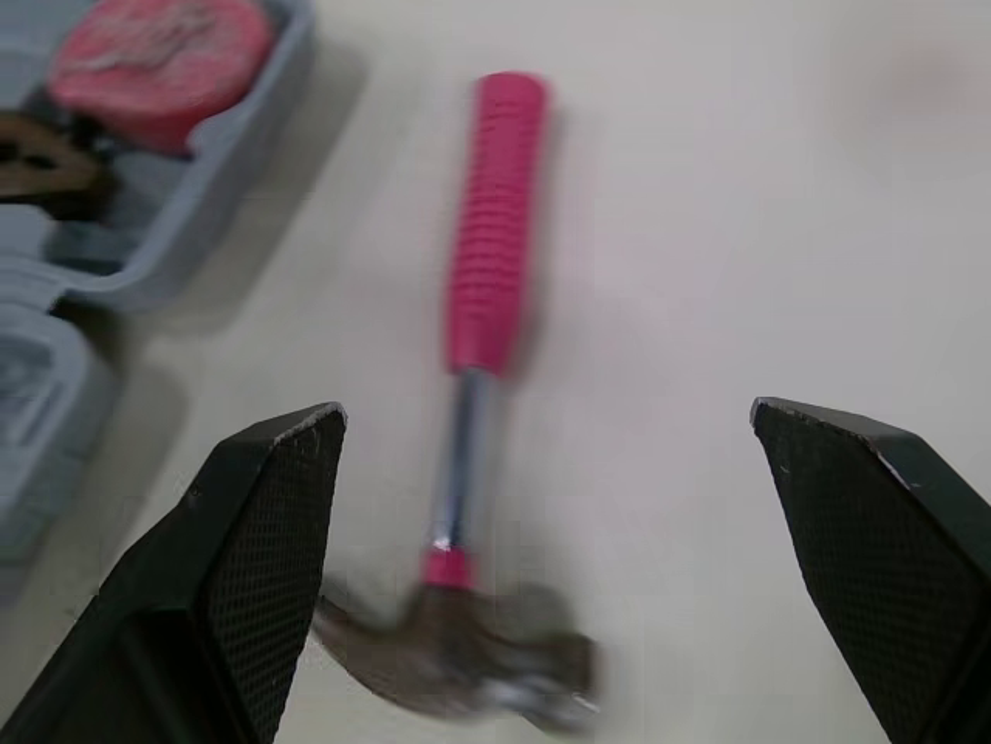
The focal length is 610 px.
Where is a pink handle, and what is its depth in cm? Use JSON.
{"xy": [493, 231], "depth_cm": 17.3}
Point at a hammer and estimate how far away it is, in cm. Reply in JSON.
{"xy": [442, 665], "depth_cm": 12.5}
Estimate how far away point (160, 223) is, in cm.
15.7
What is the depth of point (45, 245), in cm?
15.4
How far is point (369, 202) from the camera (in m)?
0.179
